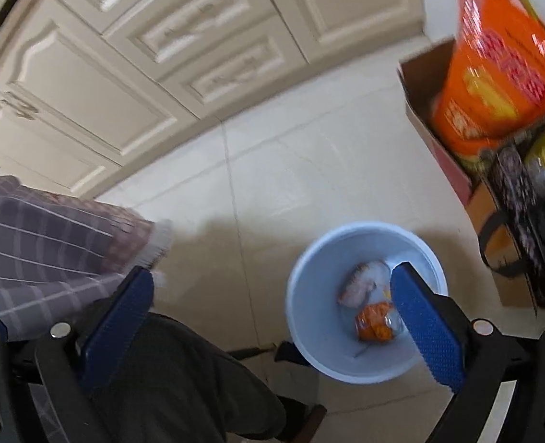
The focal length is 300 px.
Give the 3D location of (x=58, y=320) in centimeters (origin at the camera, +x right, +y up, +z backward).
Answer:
(-19.6, -9.9, -21.2)

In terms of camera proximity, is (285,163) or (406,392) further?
(285,163)

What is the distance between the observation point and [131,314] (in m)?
0.10

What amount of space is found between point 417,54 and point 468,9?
18.9 cm

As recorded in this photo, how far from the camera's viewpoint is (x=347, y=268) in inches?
24.40

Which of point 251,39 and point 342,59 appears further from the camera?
point 342,59

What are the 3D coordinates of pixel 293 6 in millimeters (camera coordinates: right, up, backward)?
(54, 537, -602)

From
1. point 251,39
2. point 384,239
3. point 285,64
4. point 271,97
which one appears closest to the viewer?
point 384,239

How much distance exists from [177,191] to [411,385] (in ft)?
3.05

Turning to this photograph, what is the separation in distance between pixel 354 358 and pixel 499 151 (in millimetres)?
420

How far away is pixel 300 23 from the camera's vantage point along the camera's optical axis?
2.158 feet

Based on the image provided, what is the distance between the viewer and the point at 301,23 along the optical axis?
0.66 meters

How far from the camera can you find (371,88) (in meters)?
0.78

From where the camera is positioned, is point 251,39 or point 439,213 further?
point 251,39

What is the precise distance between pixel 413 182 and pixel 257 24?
0.57 m

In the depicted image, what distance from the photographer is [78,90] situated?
0.68m

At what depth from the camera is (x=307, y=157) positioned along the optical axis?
818 millimetres

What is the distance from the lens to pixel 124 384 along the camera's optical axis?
0.24m

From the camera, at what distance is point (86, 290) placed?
245 millimetres

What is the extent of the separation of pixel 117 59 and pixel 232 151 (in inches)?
18.48

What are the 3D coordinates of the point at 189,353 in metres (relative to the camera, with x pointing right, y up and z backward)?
(-0.095, -0.156, -0.312)

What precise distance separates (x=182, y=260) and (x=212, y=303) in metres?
0.18

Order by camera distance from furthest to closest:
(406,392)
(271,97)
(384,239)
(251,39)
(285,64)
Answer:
(271,97)
(285,64)
(251,39)
(406,392)
(384,239)
